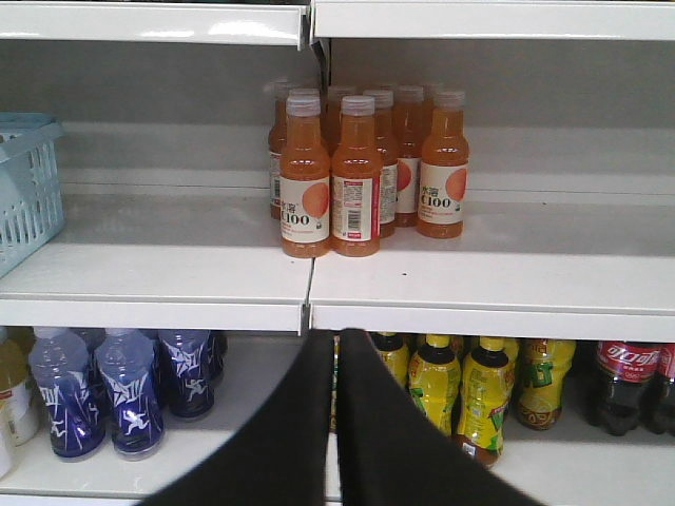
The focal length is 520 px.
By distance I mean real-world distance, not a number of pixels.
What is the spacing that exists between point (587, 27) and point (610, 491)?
59.2 cm

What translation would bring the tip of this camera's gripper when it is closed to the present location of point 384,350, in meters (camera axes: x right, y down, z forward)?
(0.065, 0.122, 0.577)

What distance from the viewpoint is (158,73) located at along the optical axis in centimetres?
80.8

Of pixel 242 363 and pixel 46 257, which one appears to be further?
pixel 242 363

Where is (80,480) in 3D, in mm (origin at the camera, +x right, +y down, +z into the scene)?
(-341, 326, 706)

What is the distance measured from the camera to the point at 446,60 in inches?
31.04

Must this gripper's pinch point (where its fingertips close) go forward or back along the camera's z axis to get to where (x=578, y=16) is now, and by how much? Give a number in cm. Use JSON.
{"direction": "forward", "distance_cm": 31.2}

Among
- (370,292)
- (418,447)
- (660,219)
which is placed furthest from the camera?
(660,219)

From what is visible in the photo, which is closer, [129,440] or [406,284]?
[406,284]

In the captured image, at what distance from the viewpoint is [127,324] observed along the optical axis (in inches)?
22.47

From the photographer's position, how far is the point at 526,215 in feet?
2.636

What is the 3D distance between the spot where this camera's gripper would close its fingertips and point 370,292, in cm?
46.7

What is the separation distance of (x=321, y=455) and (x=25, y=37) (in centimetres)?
50.9

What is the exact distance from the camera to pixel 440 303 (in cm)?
56.5

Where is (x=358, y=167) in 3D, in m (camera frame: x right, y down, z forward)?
(0.027, -0.083, 0.623)

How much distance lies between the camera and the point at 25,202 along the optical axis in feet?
2.072

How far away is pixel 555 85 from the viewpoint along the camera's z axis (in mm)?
795

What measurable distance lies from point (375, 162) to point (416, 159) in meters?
0.108

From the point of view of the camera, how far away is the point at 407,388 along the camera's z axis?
0.719 meters

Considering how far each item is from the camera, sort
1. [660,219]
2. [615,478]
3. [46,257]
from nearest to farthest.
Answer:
1. [46,257]
2. [615,478]
3. [660,219]

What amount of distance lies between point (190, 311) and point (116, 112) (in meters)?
0.430

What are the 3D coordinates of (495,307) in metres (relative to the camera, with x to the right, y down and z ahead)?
(0.171, 0.076, 0.561)

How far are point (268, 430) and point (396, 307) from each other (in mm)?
494

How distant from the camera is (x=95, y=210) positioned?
808mm

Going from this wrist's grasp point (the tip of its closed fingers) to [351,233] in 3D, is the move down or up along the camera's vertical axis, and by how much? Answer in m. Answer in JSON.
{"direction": "up", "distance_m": 0.034}

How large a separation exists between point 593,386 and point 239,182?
25.00 inches

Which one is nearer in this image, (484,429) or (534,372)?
(484,429)
